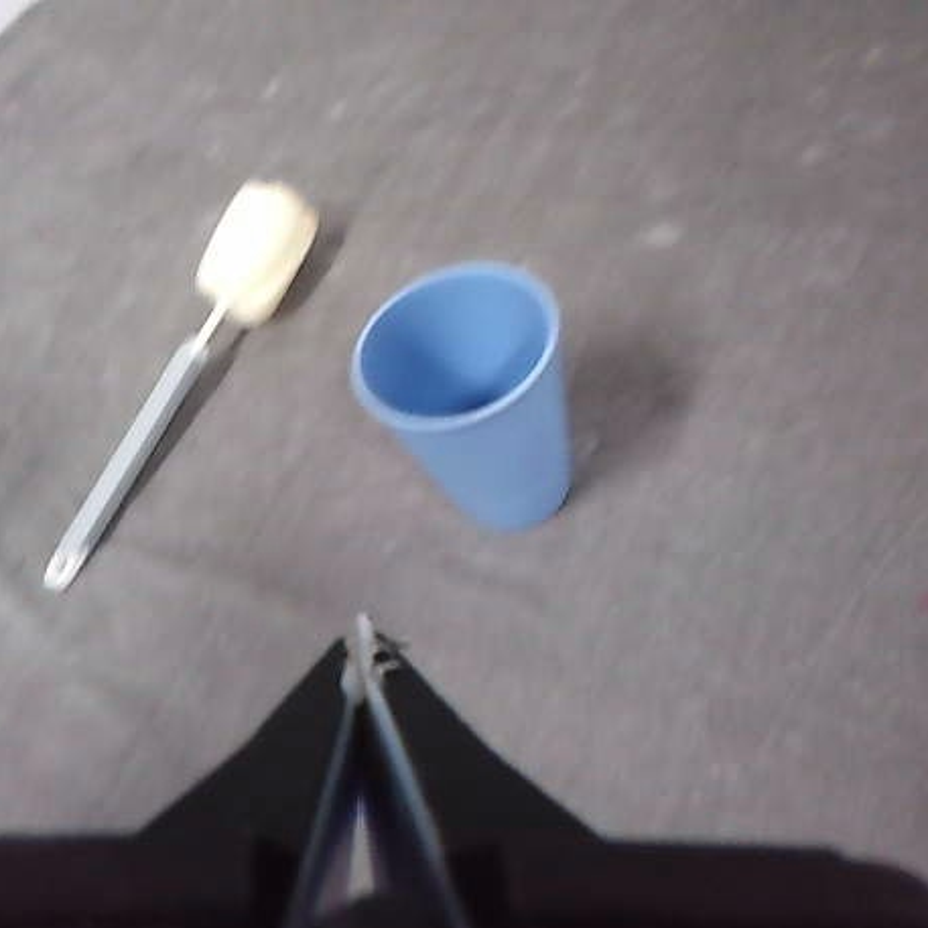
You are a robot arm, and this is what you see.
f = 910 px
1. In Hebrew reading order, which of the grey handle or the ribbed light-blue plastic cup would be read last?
the grey handle
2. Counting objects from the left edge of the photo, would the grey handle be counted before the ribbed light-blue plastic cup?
yes
